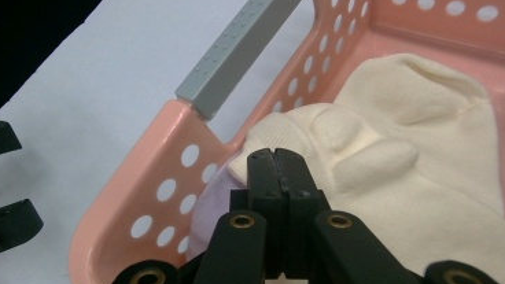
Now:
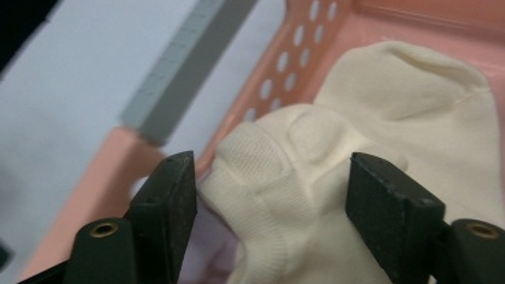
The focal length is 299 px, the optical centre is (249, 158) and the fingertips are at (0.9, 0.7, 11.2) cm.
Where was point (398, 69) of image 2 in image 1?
[410, 78]
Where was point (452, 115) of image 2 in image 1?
[456, 123]
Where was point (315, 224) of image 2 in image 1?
[335, 199]
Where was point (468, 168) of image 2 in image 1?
[470, 166]
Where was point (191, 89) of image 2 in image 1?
[236, 75]
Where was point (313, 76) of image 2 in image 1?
[332, 82]
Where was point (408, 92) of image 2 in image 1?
[417, 99]
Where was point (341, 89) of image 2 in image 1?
[358, 93]
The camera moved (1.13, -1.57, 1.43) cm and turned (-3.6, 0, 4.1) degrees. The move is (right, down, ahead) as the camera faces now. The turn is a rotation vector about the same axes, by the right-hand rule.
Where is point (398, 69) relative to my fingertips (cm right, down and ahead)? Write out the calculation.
Match in image 1: (410, 78)
Lens distortion: small
Without the rotation = (410, 78) rotated by (3.6, 0, -4.1) degrees = (406, 46)
Shift in y = 46 − 69 = -23 px
Pixels from centre = 46 − 158 = -112 px
Depth = (focal length × move down − pixels from centre × move ahead) / shift = (299 × (-1.57) − (-112) × 1.43) / (-23) = (-469.43 − (-160.16)) / (-23) = -309.27 / (-23) = 13.4 cm
Right of the camera = (x − centre x) × depth / focal length = (398 − 249) × 13.4 / 299 = 6.7 cm
Down from the camera = (y − centre y) × depth / focal length = (69 − 158) × 13.4 / 299 = -4.0 cm
Offset = (right, down, depth) − fingertips = (6.7, -4.0, 13.4) − (0.9, 0.7, 11.2) = (5.8, -4.7, 2.2) cm
Is that point where the fingertips would close? no
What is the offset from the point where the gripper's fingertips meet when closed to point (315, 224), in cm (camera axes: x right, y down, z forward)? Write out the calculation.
Match in image 1: (335, 199)
Lens distortion: small
Without the rotation = (335, 199) rotated by (3.6, 0, -4.1) degrees = (337, 174)
Shift in y = 174 − 224 = -50 px
Pixels from centre = 174 − 158 = 16 px
Depth = (focal length × move down − pixels from centre × move ahead) / shift = (299 × (-1.57) − 16 × 1.43) / (-50) = (-469.43 − 22.88) / (-50) = -492.31 / (-50) = 9.8 cm
Right of the camera = (x − centre x) × depth / focal length = (315 − 249) × 9.8 / 299 = 2.2 cm
Down from the camera = (y − centre y) × depth / focal length = (224 − 158) × 9.8 / 299 = 2.2 cm
Offset = (right, down, depth) − fingertips = (2.2, 2.2, 9.8) − (0.9, 0.7, 11.2) = (1.3, 1.5, -1.4) cm
Is that point where the fingertips would close? maybe
